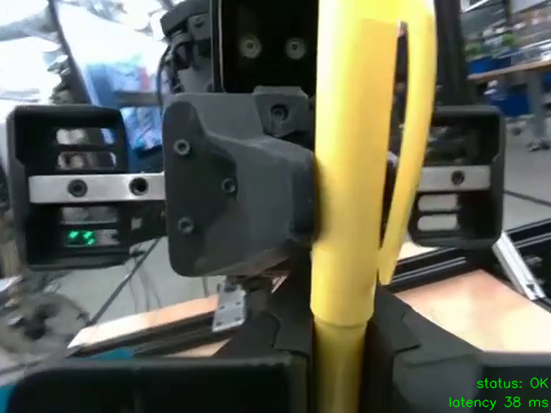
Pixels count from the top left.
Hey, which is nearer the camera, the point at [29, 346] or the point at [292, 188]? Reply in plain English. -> The point at [292, 188].
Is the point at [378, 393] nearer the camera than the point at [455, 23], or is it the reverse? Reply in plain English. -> Looks like the point at [378, 393].
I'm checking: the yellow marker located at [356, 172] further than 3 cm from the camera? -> Yes.
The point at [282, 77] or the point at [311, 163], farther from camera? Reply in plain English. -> The point at [282, 77] is the farther one.
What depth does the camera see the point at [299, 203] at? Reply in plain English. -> Maybe 6.9 cm.
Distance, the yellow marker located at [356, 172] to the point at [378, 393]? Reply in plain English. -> Best guess: 4.0 cm.
